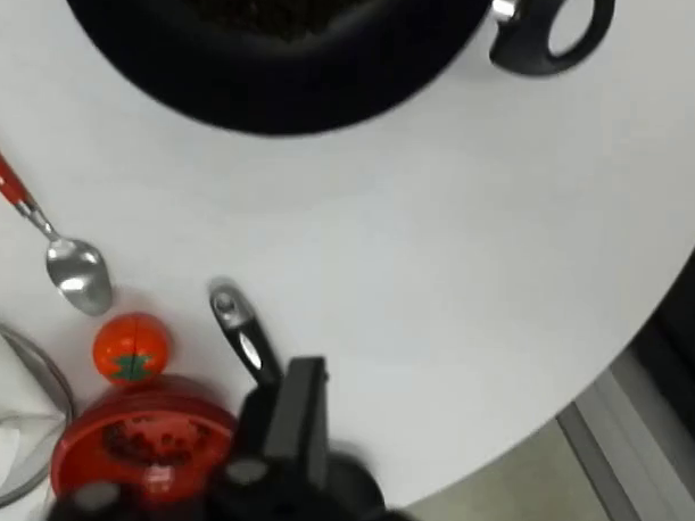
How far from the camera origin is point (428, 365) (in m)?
0.77

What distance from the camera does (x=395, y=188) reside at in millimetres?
651

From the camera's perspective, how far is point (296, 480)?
0.11 m

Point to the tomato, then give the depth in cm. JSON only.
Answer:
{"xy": [130, 347], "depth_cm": 65.6}

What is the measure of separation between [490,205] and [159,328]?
0.28m

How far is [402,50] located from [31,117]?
9.87 inches

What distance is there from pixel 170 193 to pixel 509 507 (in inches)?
51.28

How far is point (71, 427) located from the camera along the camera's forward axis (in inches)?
25.65

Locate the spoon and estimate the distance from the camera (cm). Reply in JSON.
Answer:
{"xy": [16, 195], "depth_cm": 59.6}

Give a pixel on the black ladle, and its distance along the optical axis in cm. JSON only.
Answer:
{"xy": [245, 335], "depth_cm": 68.2}

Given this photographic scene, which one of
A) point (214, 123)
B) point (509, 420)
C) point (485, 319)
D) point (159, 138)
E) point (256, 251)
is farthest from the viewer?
point (509, 420)

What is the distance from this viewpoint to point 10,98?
563 millimetres

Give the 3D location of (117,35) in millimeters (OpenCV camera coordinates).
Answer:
(-131, -129, 494)

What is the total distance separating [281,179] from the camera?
630 mm

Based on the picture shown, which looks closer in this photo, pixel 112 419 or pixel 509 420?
pixel 112 419

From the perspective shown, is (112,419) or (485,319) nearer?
(112,419)

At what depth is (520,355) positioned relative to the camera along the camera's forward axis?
2.563 feet

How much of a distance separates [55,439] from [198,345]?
0.14 m

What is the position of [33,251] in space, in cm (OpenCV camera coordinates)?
(-23.1, -0.6, 63.2)

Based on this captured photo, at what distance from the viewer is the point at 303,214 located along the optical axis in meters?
0.65
